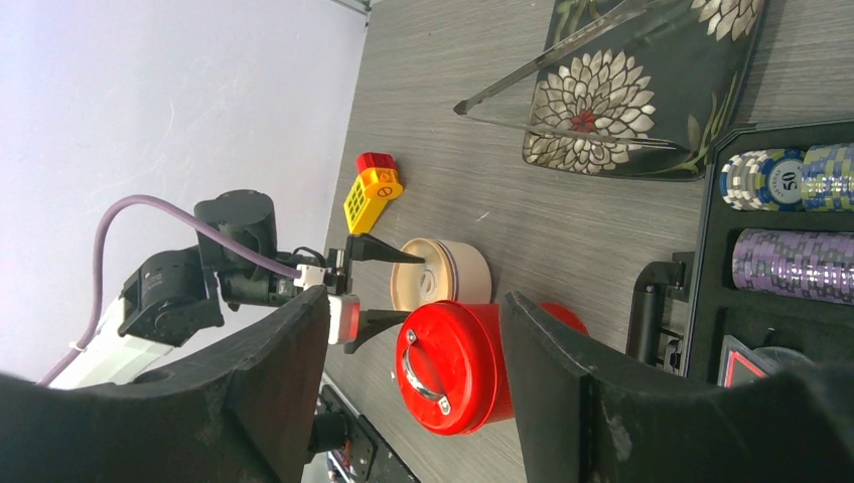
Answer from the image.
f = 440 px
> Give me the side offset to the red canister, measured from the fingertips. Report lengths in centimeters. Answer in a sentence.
That's 2.5 centimetres right.
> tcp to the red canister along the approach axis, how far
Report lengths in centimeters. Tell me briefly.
Approx. 6.9 centimetres.
